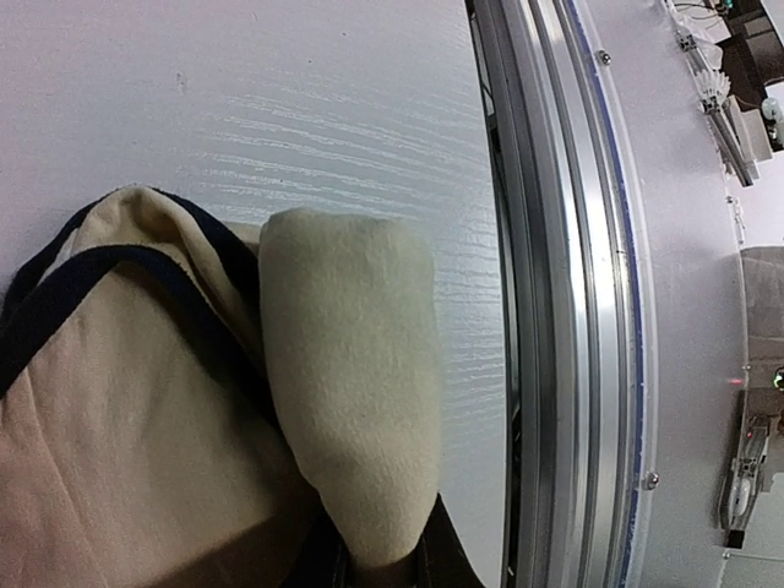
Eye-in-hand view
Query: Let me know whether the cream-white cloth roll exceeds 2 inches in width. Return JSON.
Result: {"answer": false}
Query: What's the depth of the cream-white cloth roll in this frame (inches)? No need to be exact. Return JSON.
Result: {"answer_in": 3}
